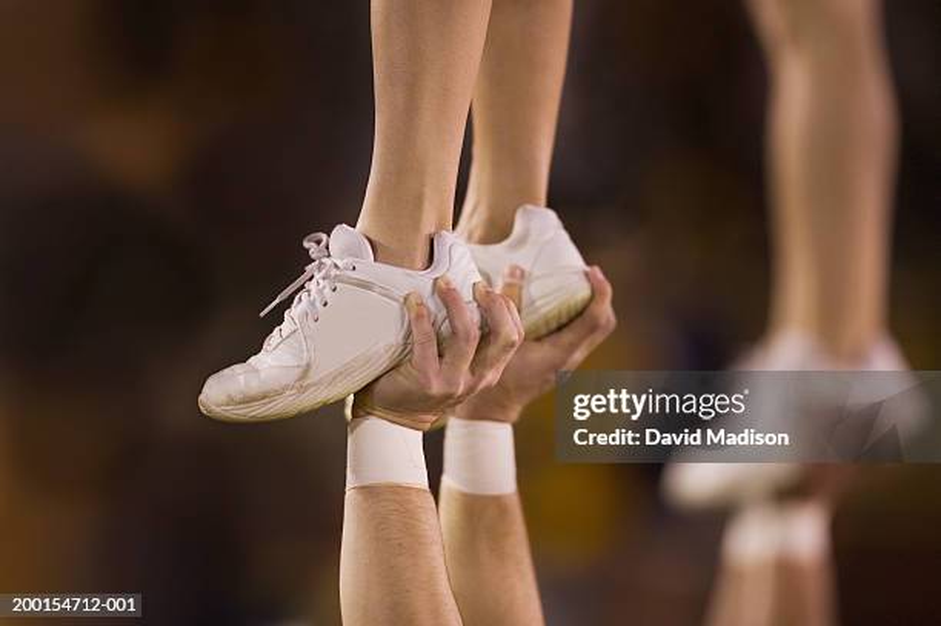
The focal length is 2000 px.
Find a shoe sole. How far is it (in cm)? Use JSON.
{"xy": [314, 391], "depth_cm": 154.3}
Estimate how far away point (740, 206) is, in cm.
208.1
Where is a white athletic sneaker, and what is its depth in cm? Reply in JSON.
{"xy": [335, 329], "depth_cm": 153.2}
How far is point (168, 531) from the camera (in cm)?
215.2
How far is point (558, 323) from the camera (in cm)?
176.0
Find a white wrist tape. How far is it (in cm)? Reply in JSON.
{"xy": [383, 454], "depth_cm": 154.9}
